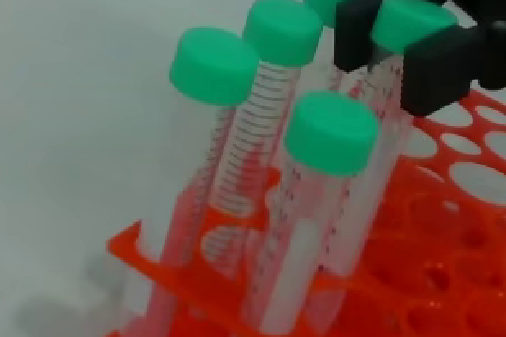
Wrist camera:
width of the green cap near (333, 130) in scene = 2.0 centimetres
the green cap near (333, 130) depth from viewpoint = 23.2 centimetres
